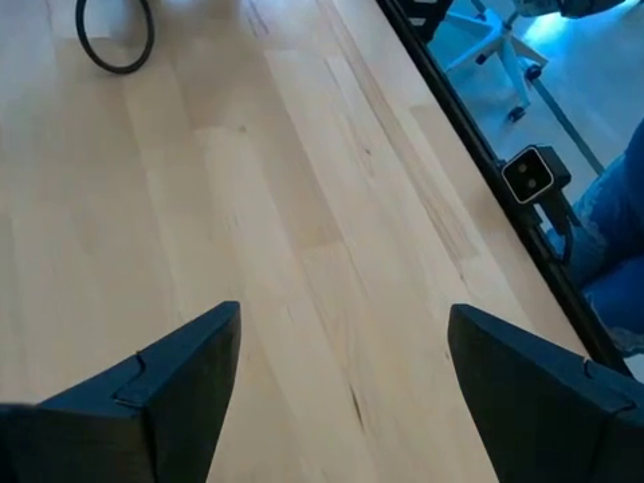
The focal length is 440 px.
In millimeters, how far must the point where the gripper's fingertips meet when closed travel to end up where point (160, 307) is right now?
215

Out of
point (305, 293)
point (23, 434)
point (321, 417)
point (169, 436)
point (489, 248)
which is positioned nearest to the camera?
point (23, 434)

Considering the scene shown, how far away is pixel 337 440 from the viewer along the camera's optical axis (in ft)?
0.94

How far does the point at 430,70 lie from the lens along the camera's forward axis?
0.52 m

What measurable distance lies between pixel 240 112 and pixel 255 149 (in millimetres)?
44

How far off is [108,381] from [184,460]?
0.02 meters

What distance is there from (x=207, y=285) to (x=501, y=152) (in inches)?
70.32

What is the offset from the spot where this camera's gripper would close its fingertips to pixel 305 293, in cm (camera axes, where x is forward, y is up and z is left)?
(22.0, -1.9, 1.8)

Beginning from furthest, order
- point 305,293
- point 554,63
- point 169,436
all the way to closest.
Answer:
point 554,63 → point 305,293 → point 169,436

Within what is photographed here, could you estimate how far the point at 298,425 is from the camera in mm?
282

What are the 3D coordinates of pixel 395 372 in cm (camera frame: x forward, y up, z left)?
(32.2, -9.7, -5.3)

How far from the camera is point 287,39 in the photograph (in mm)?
465

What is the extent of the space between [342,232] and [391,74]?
0.23 metres

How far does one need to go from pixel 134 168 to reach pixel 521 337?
12.52 inches

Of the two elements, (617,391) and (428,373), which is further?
(428,373)

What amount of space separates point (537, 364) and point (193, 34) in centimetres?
44.8

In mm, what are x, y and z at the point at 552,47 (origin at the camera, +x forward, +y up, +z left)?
(2431, 1065, -1260)

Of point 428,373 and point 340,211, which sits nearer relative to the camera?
point 428,373

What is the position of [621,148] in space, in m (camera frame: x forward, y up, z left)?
(2.166, 0.454, -1.458)

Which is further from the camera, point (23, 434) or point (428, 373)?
point (428, 373)

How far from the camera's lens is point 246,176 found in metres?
0.36

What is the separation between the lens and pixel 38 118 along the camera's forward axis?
326 mm

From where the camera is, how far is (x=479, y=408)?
92 millimetres

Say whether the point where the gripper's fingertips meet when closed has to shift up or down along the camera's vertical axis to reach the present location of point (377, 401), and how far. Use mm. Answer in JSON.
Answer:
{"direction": "down", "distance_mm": 93}

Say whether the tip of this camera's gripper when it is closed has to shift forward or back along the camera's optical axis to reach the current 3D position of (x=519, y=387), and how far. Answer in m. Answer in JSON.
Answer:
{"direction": "back", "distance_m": 0.032}

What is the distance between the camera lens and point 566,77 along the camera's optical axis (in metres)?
2.33

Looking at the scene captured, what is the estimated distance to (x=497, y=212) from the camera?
0.44m
